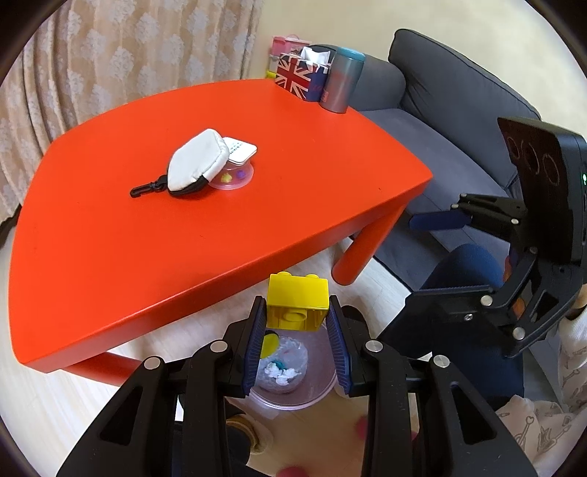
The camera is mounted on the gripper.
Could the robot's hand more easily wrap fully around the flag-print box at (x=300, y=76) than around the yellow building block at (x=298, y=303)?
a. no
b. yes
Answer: a
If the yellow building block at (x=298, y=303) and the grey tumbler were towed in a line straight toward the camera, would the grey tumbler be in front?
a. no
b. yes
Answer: a
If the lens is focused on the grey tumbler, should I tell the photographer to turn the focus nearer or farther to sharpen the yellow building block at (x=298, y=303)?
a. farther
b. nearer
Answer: b
